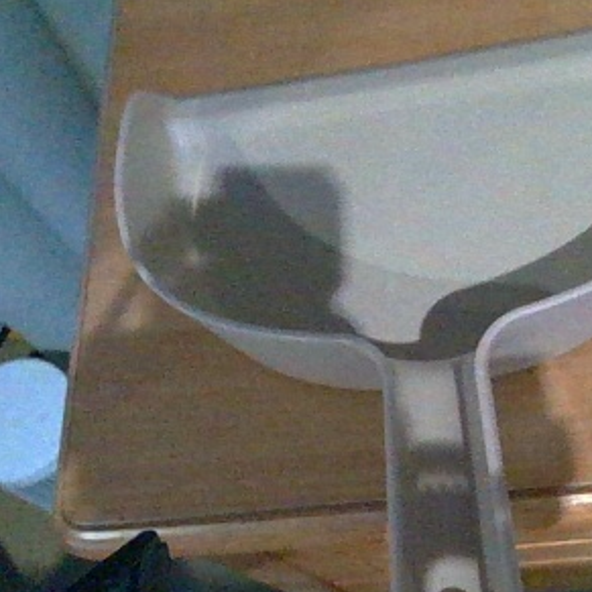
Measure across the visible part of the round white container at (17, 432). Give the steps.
True size ≈ 11.4 cm
Opposite edges: (0, 487), (16, 358)
Apparent size = √((16 - 0)² + (487 - 358)²) = 130 px
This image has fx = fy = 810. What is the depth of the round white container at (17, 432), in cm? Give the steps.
Depth = focal length × true size / apparent size = 810 × 11.4 / 130 = 71.0 cm
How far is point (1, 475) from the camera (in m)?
0.659
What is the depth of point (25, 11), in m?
0.488
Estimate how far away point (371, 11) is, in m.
0.376
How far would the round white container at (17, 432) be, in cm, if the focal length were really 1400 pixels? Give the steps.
Depth = focal length × true size / apparent size = 1400 × 11.4 / 130 = 122.8 cm
